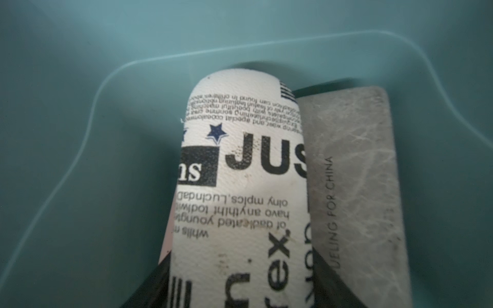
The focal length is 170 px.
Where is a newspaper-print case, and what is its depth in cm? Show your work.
Location: (240, 173)
Edge pixels: (176, 188), (306, 188)
Size in pixels = 306 - 176 = 130 px
Physical size ~ 5.4 cm
Depth = focal length * physical size / size in pixels = 170 * 5.4 / 130 = 7.1 cm
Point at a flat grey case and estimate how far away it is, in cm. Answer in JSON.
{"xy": [354, 186], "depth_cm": 9.6}
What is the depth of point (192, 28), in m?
0.091
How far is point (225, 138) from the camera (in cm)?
7.1
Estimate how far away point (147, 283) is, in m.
0.066
